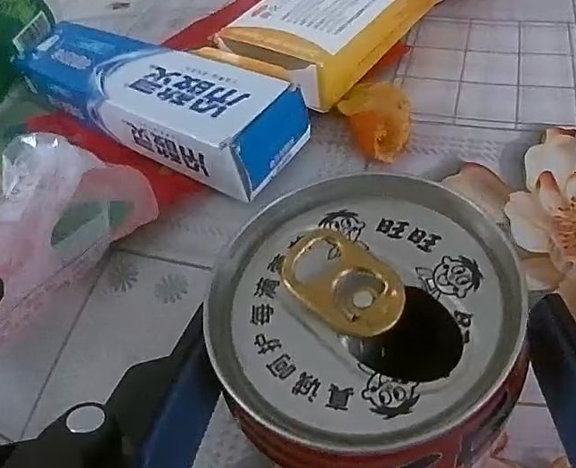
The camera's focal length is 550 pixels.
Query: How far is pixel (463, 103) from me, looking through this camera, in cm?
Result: 25.1
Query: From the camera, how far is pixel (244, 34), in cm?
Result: 26.3
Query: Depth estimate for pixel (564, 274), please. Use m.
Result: 0.184
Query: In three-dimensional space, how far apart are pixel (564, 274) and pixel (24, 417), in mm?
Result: 216
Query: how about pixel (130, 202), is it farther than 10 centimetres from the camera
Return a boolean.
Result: True
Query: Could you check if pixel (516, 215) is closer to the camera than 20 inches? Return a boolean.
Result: True
